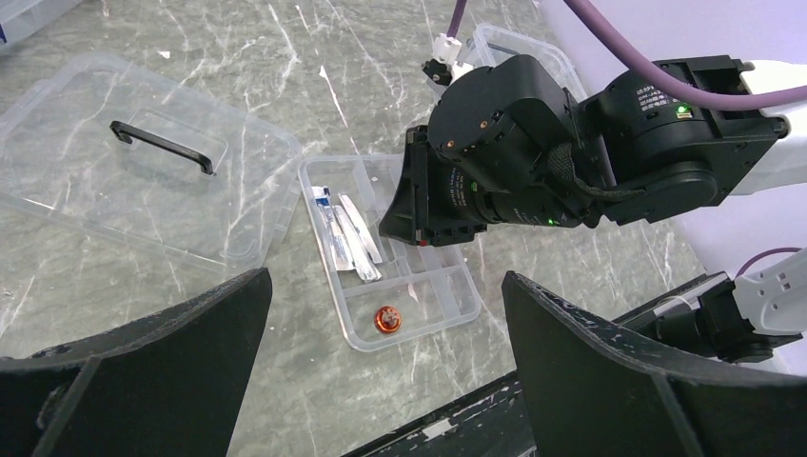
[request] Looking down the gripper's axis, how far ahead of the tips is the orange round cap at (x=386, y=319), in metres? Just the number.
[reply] 0.107
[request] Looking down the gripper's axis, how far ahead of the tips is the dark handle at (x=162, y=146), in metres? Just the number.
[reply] 0.192
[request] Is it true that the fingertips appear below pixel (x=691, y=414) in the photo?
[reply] no
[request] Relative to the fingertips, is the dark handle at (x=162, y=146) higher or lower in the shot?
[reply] higher
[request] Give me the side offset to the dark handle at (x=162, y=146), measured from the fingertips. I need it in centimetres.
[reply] left: 20.0
